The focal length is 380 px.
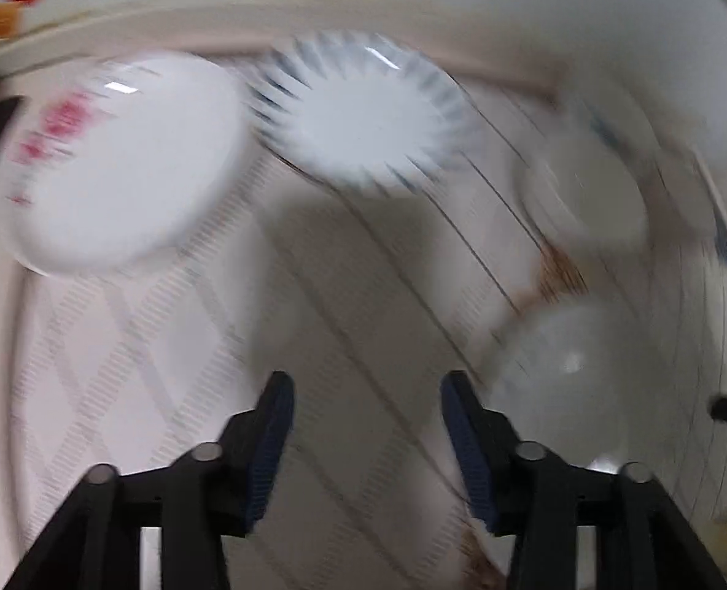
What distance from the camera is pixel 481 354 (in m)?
0.275

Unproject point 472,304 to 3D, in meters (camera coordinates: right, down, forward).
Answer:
(0.085, 0.008, 0.286)

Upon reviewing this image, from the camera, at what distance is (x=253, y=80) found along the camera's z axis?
1.044 feet

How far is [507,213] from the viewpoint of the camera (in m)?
0.318

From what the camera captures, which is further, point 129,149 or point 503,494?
point 129,149

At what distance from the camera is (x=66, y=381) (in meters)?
0.216

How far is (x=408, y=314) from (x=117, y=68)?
0.406 m

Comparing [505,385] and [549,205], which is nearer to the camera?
[505,385]

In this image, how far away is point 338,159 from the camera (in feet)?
1.001

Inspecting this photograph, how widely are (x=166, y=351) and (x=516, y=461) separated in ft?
0.783

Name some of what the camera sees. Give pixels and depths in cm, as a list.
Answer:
- striped plate (363, 116): 32.4 cm

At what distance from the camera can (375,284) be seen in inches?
10.94

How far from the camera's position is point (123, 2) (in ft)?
0.764

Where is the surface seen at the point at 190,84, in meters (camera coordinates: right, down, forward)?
(-0.169, -0.203, 0.296)

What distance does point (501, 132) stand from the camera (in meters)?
0.349

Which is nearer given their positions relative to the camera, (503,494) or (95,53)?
(503,494)

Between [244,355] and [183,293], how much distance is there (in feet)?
0.213

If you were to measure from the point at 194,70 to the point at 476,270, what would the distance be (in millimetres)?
324
